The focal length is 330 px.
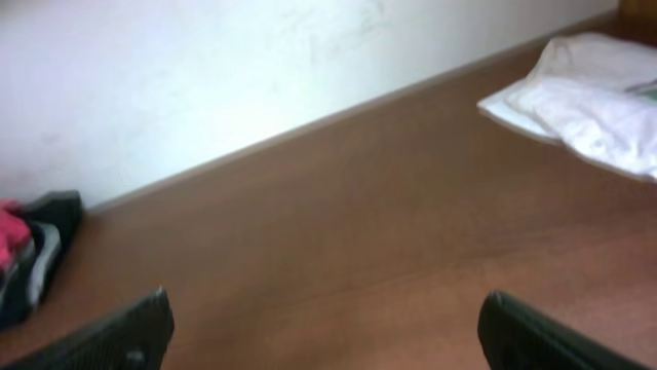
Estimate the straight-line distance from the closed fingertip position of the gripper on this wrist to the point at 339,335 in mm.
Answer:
272

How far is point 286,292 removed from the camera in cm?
40.1

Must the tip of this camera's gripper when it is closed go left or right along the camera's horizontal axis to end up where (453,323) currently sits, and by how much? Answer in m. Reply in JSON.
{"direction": "right", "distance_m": 0.119}

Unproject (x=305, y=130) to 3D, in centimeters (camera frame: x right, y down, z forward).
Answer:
(-4.1, -11.0, 68.4)

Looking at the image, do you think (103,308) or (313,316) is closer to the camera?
(313,316)

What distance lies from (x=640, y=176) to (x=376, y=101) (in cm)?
42.4

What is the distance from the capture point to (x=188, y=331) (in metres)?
0.410

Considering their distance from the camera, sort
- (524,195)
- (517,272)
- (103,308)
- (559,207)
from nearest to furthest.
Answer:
(517,272), (559,207), (524,195), (103,308)

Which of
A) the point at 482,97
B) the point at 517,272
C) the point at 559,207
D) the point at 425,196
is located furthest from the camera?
the point at 482,97

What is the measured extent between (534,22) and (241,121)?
1.954ft

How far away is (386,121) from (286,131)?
22.0 centimetres

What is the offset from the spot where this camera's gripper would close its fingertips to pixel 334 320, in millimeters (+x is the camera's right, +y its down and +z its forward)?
(9, 110, 258)

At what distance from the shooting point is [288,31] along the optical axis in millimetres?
589

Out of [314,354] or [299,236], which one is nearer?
[314,354]

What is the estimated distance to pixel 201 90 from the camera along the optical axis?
2.087ft

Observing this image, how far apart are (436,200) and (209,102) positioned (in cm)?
47.0

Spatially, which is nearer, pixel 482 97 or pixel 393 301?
pixel 393 301

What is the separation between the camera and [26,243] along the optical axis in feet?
1.966

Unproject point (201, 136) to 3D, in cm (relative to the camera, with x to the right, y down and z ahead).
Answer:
(-25.8, -9.9, 69.3)

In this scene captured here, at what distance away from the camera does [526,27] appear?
62.6 centimetres

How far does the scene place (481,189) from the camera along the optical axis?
1.352 ft

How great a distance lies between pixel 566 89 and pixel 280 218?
447mm

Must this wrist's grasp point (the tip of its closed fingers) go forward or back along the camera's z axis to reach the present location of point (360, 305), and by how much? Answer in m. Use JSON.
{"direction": "forward", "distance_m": 0.260}

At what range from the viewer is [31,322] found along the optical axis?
1.751ft

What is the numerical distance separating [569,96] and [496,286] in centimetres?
30.7

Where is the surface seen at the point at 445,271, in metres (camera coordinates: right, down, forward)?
(0.125, 0.092, 0.349)

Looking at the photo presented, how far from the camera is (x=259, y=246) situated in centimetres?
47.8
